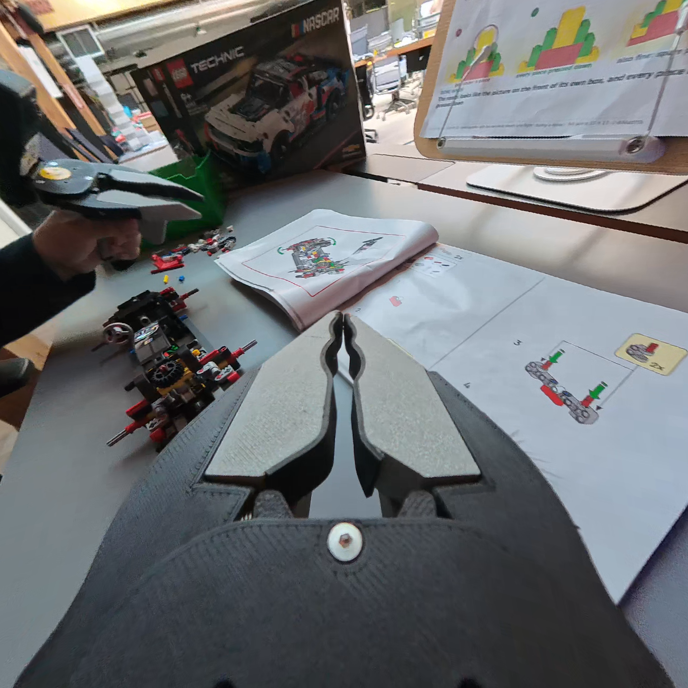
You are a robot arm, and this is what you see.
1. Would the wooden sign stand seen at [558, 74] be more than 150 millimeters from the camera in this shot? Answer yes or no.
yes
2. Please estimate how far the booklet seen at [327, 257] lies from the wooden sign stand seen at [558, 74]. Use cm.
27.3 centimeters
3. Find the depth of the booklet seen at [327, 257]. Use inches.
13.6 inches
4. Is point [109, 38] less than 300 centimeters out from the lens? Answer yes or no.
no
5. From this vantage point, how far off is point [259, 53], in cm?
57.3 centimeters
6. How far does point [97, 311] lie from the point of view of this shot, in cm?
44.3 centimeters
